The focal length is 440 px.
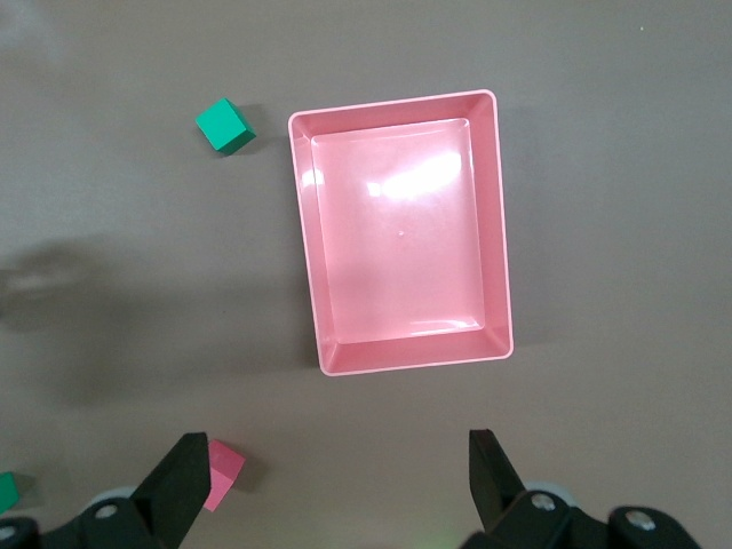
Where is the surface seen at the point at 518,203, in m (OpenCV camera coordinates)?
(0.208, -0.102, 0.612)

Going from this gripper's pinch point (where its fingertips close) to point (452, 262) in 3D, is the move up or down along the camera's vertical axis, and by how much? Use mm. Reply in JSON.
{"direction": "up", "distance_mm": 79}

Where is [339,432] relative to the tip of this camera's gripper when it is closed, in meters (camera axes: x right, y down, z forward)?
(-0.034, 0.178, 0.506)

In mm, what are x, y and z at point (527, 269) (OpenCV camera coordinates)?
(225, -10, 625)

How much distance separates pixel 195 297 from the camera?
2.113 feet

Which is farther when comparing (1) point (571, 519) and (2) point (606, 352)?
(2) point (606, 352)

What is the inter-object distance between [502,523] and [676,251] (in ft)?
2.172

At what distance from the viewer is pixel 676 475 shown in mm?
666

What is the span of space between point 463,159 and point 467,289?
0.181 metres

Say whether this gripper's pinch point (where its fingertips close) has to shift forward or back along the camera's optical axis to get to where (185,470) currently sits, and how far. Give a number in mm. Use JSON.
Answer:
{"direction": "back", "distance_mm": 33}

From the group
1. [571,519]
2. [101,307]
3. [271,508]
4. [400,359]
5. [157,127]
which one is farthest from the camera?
[271,508]

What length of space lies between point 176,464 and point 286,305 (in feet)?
1.710

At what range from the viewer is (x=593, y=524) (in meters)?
0.104

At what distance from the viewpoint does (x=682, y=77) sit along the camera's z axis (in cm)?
58.2

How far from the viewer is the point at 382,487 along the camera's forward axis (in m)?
0.682

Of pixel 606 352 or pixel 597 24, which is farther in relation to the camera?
pixel 606 352

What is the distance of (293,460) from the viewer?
2.226 ft

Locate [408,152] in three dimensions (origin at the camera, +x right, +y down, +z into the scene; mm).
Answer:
(55, -169, 605)

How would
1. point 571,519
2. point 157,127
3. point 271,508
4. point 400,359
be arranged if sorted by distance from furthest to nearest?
1. point 271,508
2. point 157,127
3. point 400,359
4. point 571,519

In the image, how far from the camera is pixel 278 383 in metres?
0.660

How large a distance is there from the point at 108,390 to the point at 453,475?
0.543m

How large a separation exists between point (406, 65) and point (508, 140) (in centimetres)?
17.0

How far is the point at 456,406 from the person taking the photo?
25.94 inches

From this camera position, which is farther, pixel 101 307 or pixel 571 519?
pixel 101 307

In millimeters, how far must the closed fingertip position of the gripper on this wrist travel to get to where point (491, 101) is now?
453

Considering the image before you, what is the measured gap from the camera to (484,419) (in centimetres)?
66.0

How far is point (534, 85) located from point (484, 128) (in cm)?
11.9
